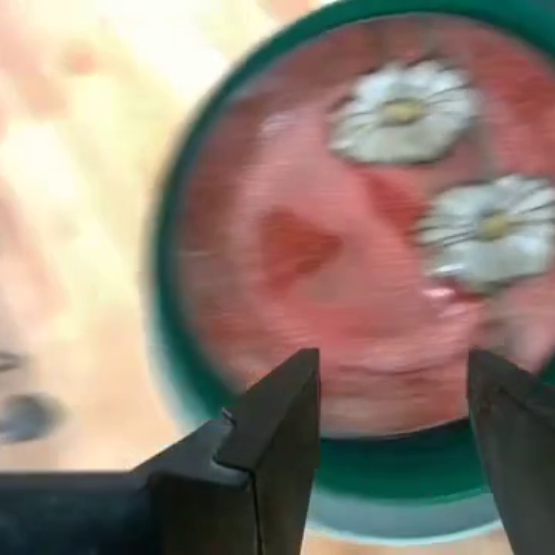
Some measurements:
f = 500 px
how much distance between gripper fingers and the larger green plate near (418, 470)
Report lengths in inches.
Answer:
~4.2 inches.
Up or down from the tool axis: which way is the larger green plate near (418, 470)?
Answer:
Down.
